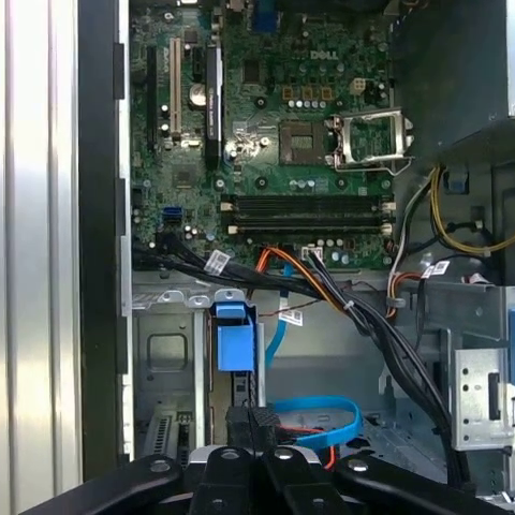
the motherboard @ (247,90) depth estimate: 39.4 centimeters.
the grey power supply box @ (480,64) depth estimate: 28.7 centimeters.
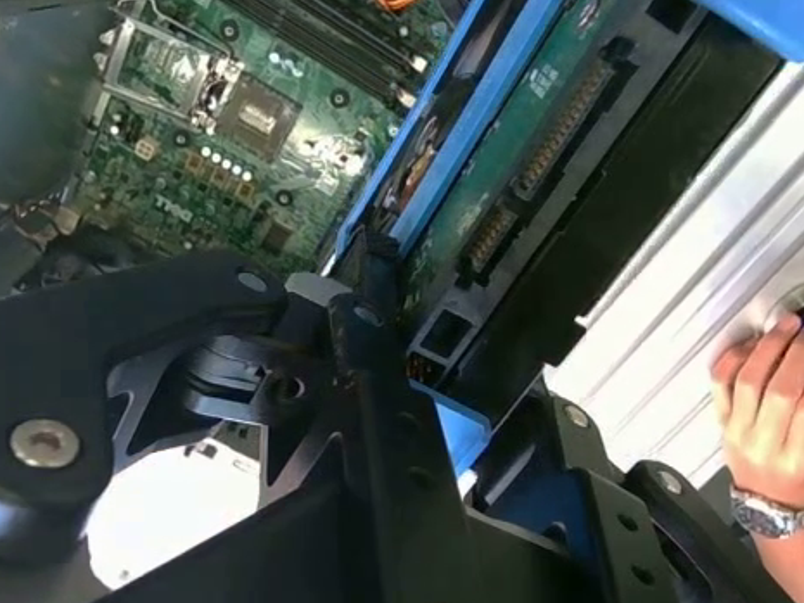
the square chip @ (260,116) depth estimate: 42.4 centimeters.
